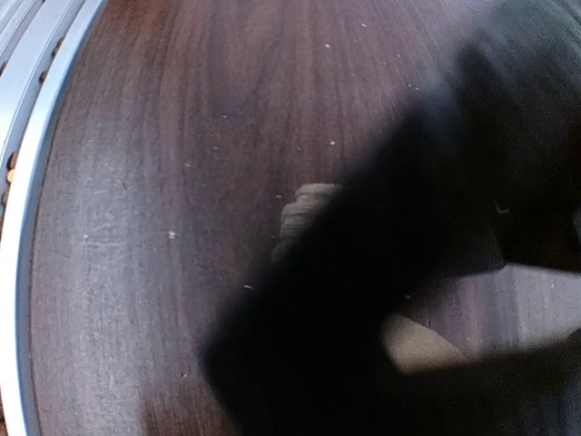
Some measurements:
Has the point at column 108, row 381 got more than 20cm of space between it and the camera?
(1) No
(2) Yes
(1) No
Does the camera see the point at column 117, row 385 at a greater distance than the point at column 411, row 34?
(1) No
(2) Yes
(1) No
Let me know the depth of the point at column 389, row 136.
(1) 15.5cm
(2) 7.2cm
(1) 15.5cm
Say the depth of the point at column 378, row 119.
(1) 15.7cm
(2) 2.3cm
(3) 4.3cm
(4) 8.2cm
(1) 15.7cm
